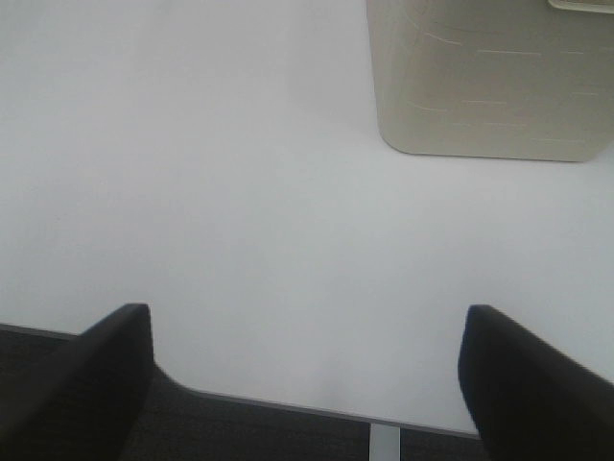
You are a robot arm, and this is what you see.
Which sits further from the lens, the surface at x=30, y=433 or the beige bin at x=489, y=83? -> The beige bin at x=489, y=83.
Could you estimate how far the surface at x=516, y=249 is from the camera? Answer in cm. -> Approx. 40 cm.
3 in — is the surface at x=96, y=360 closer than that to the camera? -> Nope.
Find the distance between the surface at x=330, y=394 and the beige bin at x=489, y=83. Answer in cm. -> Approx. 25 cm.
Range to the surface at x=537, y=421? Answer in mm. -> Approx. 87 mm.
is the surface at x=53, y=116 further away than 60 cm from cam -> Nope.
